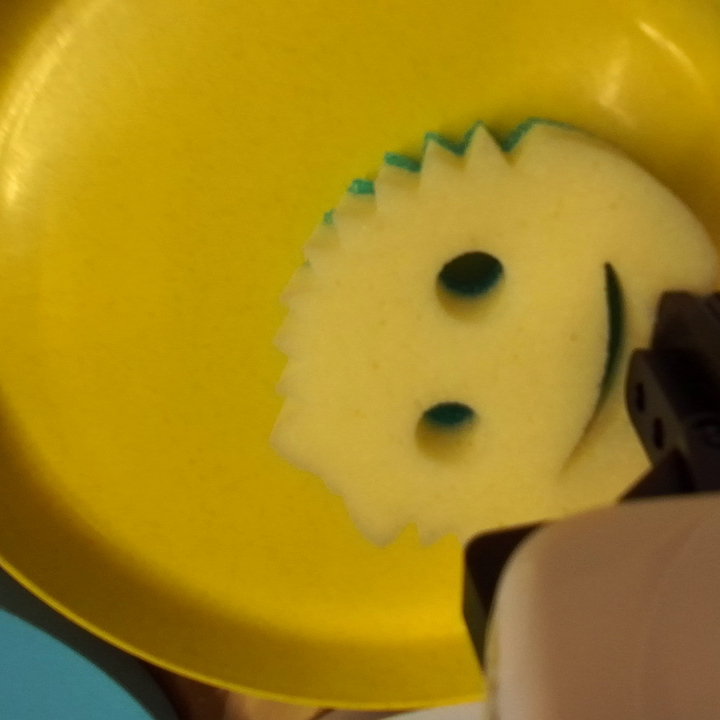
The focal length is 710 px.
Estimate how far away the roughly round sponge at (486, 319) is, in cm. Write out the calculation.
Actual size ≈ 9.8 cm
Opposite edges: (412, 523), (559, 124)
Size in the image = √((559 − 412)² + (523 − 124)²) = 425 px
Distance = focal length × actual size ÷ size in the image = 710 × 9.8 ÷ 425 = 16.4 cm
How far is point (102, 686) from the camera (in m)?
0.267
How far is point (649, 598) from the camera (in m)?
0.068
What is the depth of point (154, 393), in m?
0.206
